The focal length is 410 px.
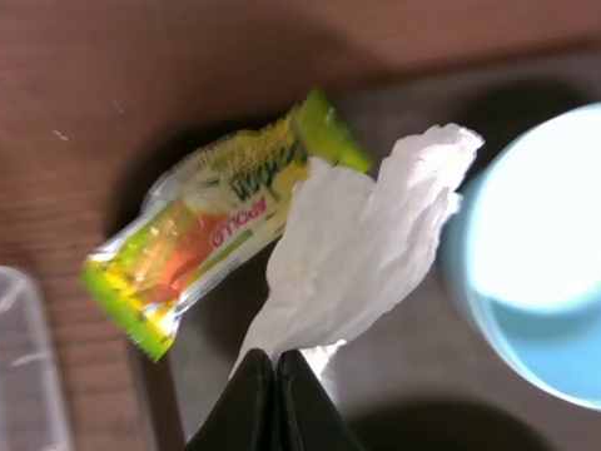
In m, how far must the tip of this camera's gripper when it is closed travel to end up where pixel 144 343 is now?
0.098

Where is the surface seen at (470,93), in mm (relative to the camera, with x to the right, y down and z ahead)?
(88, -69, 219)

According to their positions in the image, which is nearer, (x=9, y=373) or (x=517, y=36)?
(x=9, y=373)

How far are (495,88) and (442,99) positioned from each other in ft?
0.096

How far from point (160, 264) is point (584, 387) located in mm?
183

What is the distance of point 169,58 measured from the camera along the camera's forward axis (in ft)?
0.661

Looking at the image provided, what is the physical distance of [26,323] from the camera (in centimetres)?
18.4

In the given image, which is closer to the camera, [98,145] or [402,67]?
[98,145]

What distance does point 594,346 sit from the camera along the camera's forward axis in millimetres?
199

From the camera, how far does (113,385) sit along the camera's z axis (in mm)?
192

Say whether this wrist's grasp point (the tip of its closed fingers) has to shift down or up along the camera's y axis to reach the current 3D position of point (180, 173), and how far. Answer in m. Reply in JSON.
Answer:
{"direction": "up", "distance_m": 0.056}

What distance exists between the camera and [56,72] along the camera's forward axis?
0.194 m

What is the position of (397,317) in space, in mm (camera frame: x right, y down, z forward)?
(48, 47, 209)

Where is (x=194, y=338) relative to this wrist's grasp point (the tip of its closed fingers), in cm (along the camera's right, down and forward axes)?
(-4.4, 2.2, 10.1)

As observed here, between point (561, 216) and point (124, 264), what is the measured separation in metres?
0.213

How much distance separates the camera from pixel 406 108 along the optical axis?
0.702 ft

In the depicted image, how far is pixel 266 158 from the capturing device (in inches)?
7.21

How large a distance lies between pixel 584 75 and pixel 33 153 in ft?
0.946

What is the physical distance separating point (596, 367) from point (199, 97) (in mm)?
221

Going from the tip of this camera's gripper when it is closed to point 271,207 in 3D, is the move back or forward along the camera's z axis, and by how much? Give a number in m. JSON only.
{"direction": "forward", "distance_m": 0.092}

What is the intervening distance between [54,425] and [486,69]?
0.924 ft

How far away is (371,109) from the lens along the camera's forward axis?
212 mm

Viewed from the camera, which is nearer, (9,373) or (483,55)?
(9,373)

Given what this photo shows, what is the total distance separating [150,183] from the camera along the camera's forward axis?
0.197 metres

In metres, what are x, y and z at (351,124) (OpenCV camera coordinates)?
(0.025, -0.051, 0.210)
